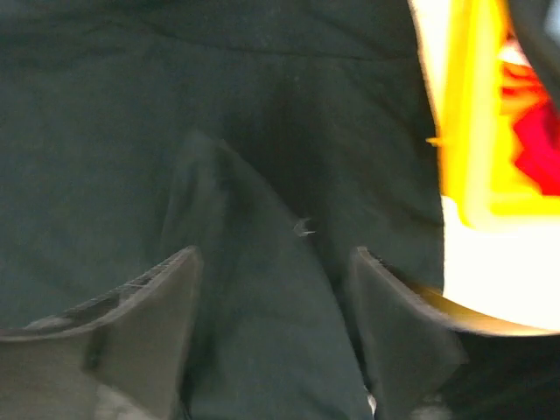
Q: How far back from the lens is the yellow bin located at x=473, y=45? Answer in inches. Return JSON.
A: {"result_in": 6.3}
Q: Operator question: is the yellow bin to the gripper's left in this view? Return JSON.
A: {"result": false}
